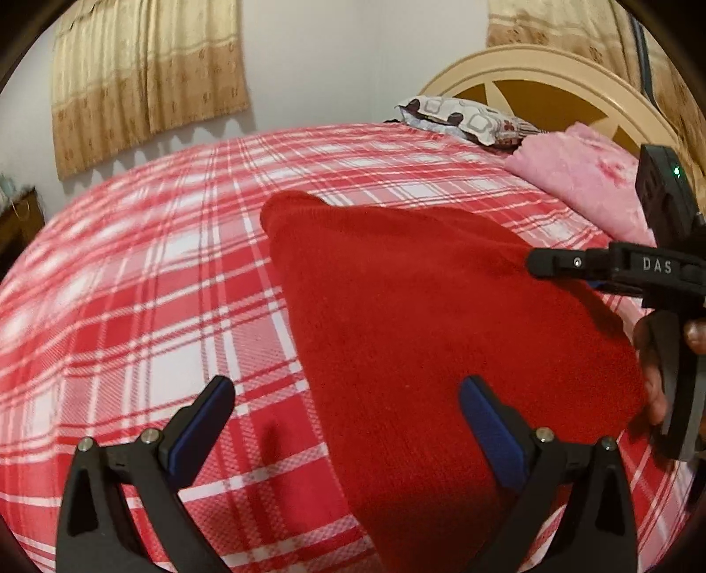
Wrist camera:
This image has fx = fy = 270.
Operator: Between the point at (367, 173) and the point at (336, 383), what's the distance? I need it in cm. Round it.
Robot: 38 centimetres
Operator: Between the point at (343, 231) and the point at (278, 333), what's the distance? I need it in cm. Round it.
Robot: 8 centimetres
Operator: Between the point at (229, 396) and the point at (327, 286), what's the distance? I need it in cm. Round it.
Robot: 7 centimetres
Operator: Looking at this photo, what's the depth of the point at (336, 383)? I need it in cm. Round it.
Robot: 11 centimetres
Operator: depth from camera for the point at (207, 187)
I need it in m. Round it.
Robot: 0.40 metres
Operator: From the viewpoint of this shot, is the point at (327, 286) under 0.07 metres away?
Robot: no
